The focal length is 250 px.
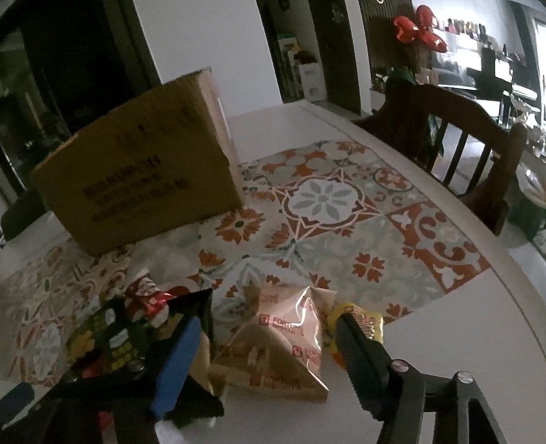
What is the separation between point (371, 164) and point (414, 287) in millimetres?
179

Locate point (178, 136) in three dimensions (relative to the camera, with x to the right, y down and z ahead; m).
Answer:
(-0.083, -0.078, 0.198)

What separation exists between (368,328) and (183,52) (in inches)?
53.87

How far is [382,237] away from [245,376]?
0.154 m

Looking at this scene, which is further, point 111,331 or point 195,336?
point 111,331

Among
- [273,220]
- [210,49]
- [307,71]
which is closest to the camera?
[273,220]

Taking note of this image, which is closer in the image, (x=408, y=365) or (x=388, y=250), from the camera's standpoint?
(x=408, y=365)

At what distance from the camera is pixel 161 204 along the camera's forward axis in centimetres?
24.1

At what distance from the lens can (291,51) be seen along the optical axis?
2.971 meters

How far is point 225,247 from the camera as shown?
0.740ft

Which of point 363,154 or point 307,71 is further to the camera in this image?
point 307,71

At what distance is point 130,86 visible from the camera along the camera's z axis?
1122 millimetres

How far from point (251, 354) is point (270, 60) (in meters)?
1.385

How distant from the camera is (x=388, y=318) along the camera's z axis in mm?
141

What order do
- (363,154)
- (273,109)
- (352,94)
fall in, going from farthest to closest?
1. (352,94)
2. (273,109)
3. (363,154)

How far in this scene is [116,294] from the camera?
20.9 centimetres

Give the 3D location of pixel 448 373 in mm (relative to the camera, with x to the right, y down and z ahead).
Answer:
(111, 89, 100)

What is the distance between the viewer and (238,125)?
20.40 inches

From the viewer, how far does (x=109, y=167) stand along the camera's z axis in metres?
0.198

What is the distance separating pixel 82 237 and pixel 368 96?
261.2cm

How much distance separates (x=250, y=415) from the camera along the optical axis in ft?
0.364

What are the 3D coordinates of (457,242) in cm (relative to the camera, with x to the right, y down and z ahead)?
(16.3, 1.3, 17.1)

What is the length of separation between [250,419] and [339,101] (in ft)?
10.886
